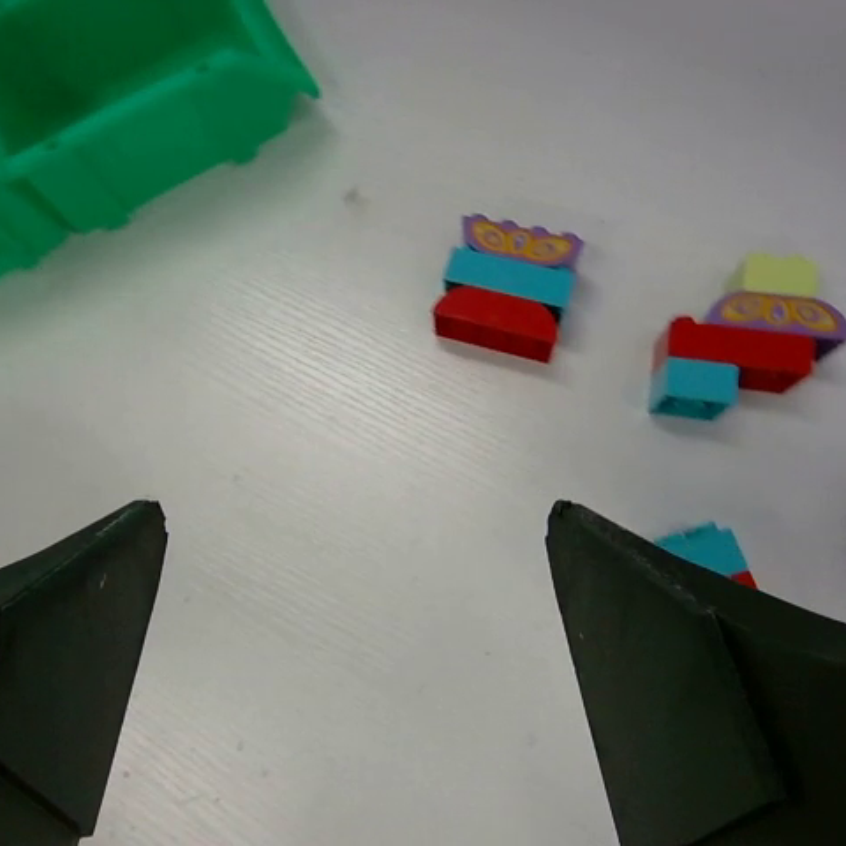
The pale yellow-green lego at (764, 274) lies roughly 281 mm from the fingertips.
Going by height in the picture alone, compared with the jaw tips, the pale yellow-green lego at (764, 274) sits higher.
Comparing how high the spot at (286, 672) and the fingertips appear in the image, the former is lower.
